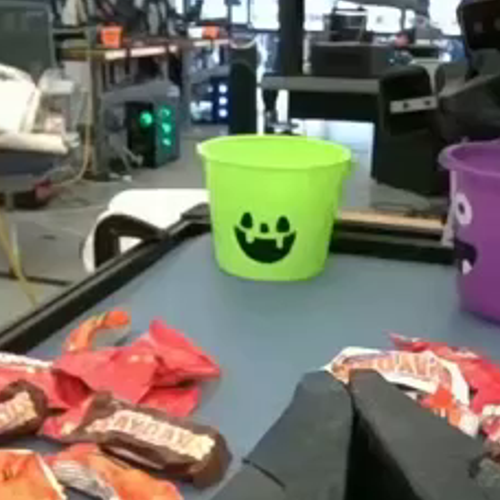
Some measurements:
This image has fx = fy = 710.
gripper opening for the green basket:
12 cm.
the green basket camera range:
62 cm.
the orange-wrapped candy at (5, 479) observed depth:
34 cm.
